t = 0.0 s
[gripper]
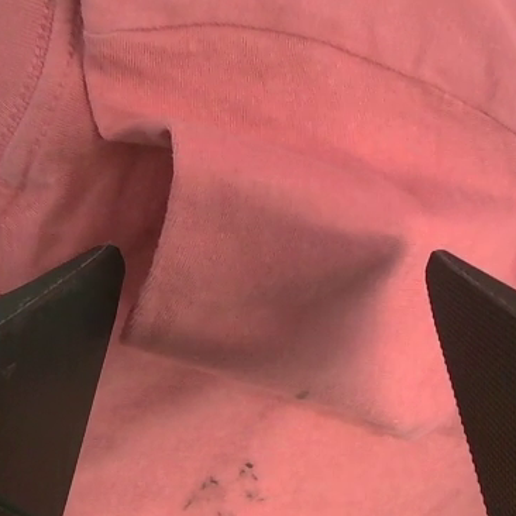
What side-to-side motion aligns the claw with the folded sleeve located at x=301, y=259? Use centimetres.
0.9 centimetres to the right

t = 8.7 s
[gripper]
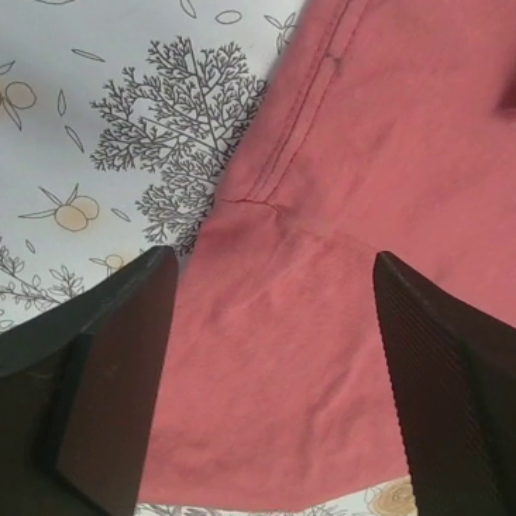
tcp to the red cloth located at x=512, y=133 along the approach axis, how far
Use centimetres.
About 6.3 centimetres

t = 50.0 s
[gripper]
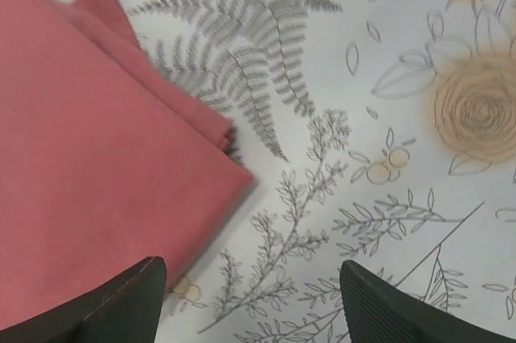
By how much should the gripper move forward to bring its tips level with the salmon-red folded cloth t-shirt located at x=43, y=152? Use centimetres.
About 5.5 centimetres

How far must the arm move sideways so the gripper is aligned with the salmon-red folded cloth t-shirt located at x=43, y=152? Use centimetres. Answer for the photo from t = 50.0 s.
9.2 centimetres to the left

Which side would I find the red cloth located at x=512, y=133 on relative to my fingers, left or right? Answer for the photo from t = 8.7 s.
Right

